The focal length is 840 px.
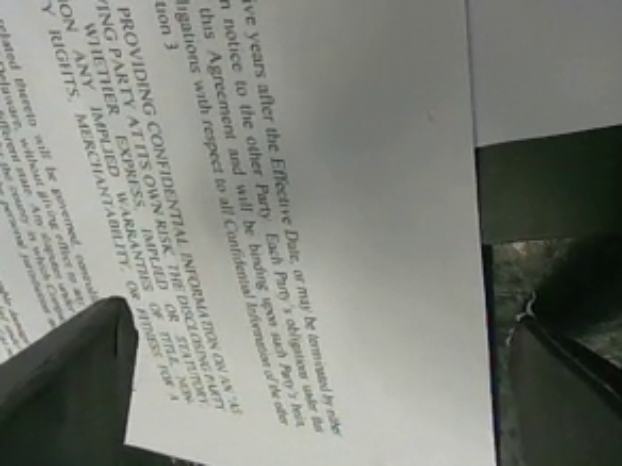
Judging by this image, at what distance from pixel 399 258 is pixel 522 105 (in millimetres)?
39

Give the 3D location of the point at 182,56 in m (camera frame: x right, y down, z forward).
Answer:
(-0.023, -0.031, 0.146)

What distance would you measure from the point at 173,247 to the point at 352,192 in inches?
1.80

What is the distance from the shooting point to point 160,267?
0.179 meters

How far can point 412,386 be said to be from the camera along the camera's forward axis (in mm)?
169

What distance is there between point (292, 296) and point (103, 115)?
0.168 ft

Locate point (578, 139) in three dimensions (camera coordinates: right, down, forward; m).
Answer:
(0.040, -0.014, 0.125)

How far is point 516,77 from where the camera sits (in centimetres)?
12.3

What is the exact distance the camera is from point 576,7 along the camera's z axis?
114mm

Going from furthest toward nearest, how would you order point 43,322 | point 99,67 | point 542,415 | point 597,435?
point 43,322 > point 99,67 > point 542,415 > point 597,435

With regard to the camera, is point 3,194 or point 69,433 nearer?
point 69,433

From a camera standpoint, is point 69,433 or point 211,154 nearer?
point 69,433

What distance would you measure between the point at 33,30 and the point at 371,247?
76mm

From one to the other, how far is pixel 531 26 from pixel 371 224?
0.047 metres

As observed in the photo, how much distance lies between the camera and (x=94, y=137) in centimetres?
16.6

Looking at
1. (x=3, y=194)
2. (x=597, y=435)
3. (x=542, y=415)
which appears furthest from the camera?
(x=3, y=194)

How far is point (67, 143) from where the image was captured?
0.559ft

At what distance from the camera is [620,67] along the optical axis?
0.381ft

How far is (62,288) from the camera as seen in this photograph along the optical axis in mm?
198

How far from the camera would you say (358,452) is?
7.39 inches

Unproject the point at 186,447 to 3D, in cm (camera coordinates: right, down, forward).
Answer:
(-3.2, 5.6, 21.6)

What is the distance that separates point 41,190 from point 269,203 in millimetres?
56

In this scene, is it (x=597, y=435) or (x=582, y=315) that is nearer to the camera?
(x=597, y=435)
